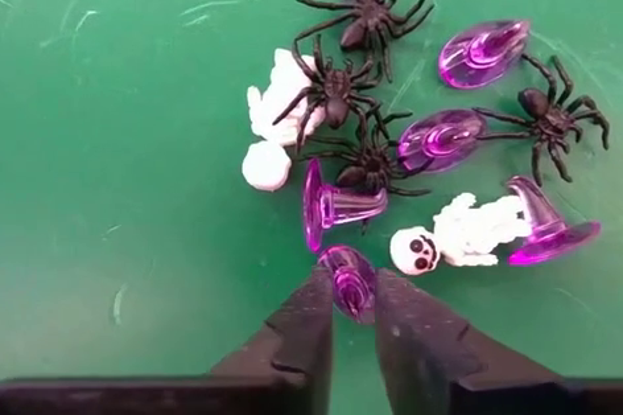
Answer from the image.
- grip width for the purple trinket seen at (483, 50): 0.6 inches.
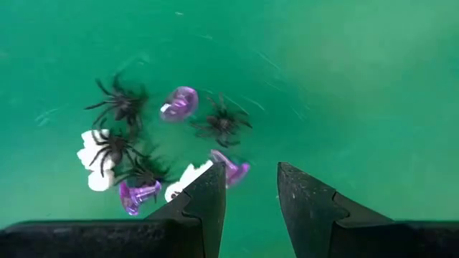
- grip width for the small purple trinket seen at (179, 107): 0.6 inches.
